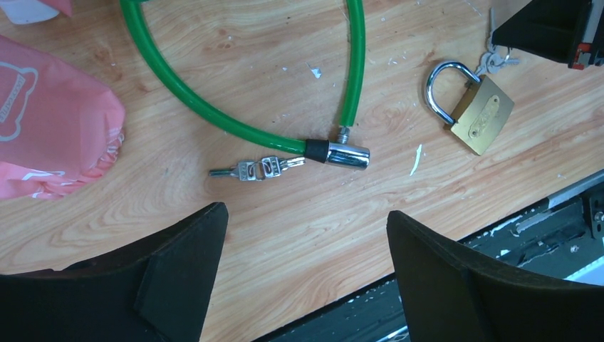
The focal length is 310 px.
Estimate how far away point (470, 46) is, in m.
0.309
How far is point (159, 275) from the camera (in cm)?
8.2
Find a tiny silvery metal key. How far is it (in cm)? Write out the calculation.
Location: (250, 170)
Endpoints: (213, 177), (304, 161)
Size in pixels = √((304 - 213)² + (177 - 161)²) = 92 px
Actual size ≈ 8.2 cm
Distance from the camera = focal length · actual size / size in pixels = 310 · 8.2 / 92 = 27.6 cm
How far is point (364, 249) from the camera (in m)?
0.322
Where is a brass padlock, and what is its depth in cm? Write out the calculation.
Location: (476, 120)
Endpoints: (445, 128), (486, 76)
Size in pixels = √((486 - 445)² + (128 - 76)²) = 66 px
Actual size ≈ 6.4 cm
Distance from the camera = focal length · actual size / size in pixels = 310 · 6.4 / 66 = 30.1 cm
